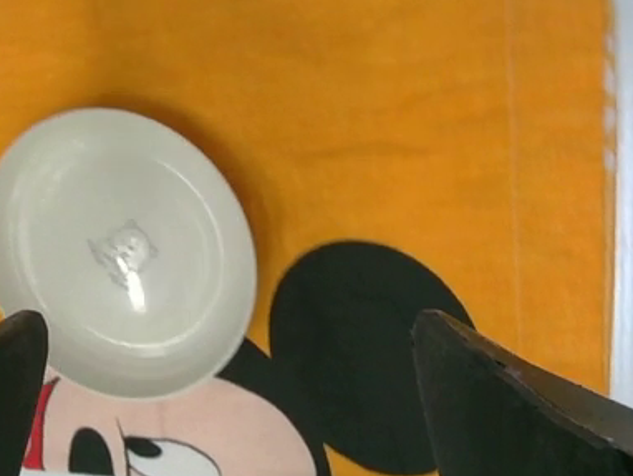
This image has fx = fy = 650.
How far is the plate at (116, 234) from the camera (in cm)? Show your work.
Actual size ~ 19.8 cm
Edge pixels: (18, 139), (223, 364)
Size in pixels = sqrt((223 - 18)**2 + (364 - 139)**2) = 304 px
Distance from the camera = focal length * actual size / size in pixels = 650 * 19.8 / 304 = 42.3 cm
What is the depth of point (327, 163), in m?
0.390
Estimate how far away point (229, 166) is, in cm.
40.7
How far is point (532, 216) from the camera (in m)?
0.364
